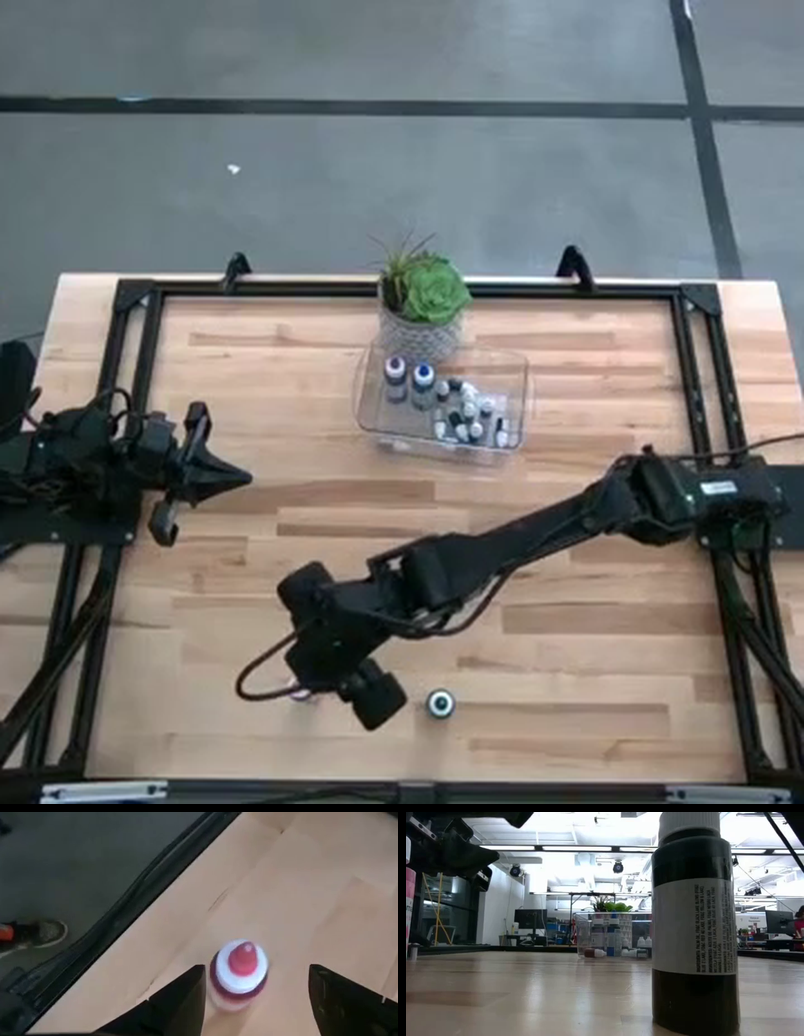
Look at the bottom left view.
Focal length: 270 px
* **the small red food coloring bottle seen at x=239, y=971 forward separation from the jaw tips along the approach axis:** 0.023 metres
